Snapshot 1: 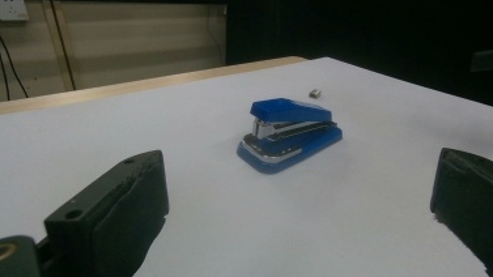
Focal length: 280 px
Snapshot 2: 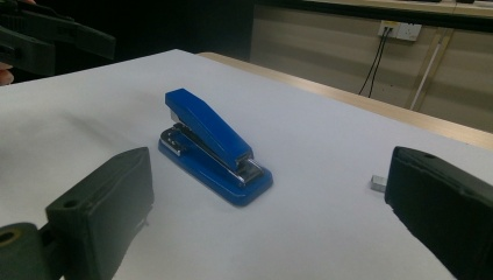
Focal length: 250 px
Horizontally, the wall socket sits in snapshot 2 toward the right.
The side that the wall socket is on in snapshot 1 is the left.
